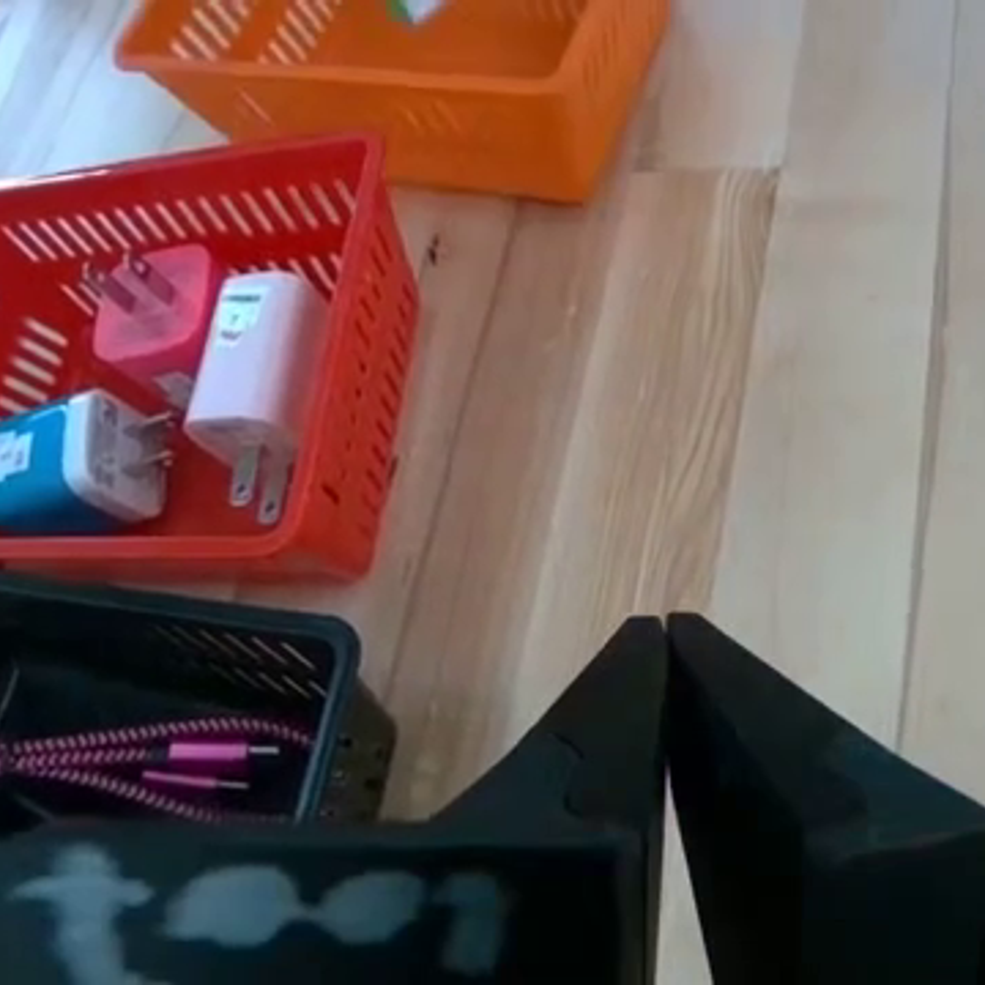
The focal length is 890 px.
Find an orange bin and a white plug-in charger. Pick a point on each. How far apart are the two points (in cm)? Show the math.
Orange bin: at (493, 91), depth: about 22.7 cm
White plug-in charger: at (269, 316), depth: about 22.2 cm
Difference in the image plane: about 8.1 cm
Depth difference = 22.7 - 22.2 = 0.5 cm
Distance = sqrt(difference in the image plane^2 + depth difference^2) = sqrt(8.1^2 + 0.5^2) = 8.1 cm
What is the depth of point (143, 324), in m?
0.239
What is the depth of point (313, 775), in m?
0.158
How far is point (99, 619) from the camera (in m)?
0.195
